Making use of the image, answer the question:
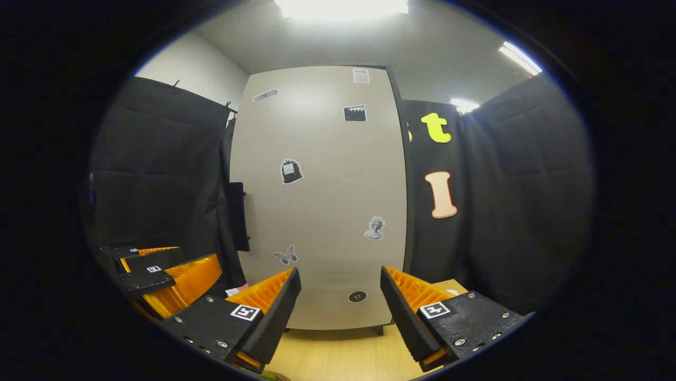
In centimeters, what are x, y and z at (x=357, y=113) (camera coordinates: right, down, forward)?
(2.6, -13.3, 21.8)

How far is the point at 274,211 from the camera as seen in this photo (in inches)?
8.37

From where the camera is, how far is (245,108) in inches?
8.39

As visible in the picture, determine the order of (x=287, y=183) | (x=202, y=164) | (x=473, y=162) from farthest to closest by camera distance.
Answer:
(x=473, y=162) → (x=202, y=164) → (x=287, y=183)

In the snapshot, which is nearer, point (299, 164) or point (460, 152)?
point (299, 164)

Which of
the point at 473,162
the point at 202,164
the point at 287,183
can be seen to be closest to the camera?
the point at 287,183

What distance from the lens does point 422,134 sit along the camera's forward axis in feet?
2.46

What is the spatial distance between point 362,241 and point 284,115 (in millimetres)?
232

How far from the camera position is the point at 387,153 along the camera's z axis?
0.22 m

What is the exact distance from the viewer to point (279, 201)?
21.3cm

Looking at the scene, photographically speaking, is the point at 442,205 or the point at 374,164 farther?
the point at 442,205

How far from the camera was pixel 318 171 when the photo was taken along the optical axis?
0.22 m

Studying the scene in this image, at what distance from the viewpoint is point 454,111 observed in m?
0.70

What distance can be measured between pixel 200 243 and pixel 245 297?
657mm

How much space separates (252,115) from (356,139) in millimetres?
169

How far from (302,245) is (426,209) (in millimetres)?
713

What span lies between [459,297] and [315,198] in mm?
196

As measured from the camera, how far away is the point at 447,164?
71.3cm

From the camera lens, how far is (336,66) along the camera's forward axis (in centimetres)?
21.6

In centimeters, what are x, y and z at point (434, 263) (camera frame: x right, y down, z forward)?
(49.7, 40.9, 70.6)

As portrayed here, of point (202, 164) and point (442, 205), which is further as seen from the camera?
point (442, 205)

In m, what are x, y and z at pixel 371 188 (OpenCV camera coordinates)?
(0.042, -0.008, 0.218)

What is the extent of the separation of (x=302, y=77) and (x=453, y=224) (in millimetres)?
891
